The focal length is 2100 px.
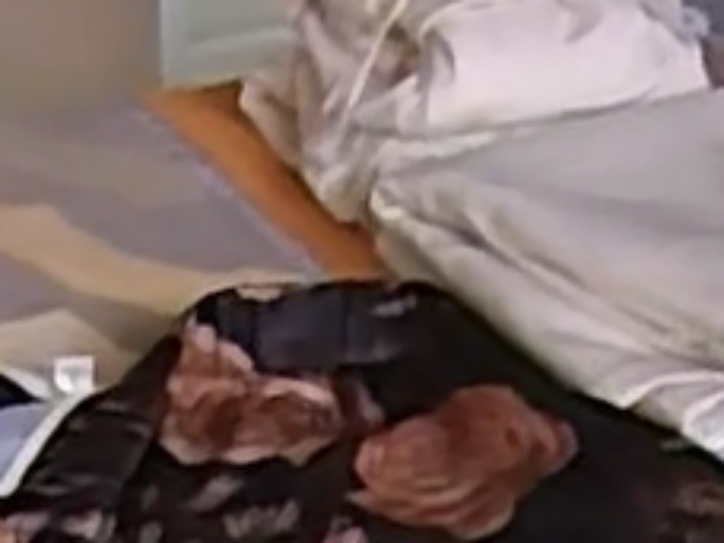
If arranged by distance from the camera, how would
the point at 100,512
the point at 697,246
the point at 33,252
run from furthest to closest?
the point at 33,252 → the point at 697,246 → the point at 100,512

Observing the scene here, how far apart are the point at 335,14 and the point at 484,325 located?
243 millimetres

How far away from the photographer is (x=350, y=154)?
1.030 m

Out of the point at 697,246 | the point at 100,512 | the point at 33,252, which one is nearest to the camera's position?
the point at 100,512

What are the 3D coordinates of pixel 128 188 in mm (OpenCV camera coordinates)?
(-119, -42, 1073)

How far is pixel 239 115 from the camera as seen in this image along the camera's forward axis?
3.701 ft

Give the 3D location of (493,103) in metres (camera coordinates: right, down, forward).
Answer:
(0.063, -0.081, 1.014)

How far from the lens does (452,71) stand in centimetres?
101.0

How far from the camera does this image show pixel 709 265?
34.20 inches

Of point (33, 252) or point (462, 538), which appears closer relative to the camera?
point (462, 538)

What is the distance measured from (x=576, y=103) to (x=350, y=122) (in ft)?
0.361

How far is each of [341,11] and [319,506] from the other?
0.343 m

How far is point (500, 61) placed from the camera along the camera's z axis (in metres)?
1.016

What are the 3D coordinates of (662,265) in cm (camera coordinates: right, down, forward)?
(12.6, -0.3, 88.2)

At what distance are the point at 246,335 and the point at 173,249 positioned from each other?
0.142 metres

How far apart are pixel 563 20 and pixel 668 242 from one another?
0.567 feet

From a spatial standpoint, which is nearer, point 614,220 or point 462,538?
point 462,538

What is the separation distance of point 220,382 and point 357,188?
0.548ft

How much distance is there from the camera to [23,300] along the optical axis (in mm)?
962

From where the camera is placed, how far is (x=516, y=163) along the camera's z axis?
0.955 m

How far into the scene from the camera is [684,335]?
2.793ft

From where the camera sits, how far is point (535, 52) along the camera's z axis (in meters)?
1.016
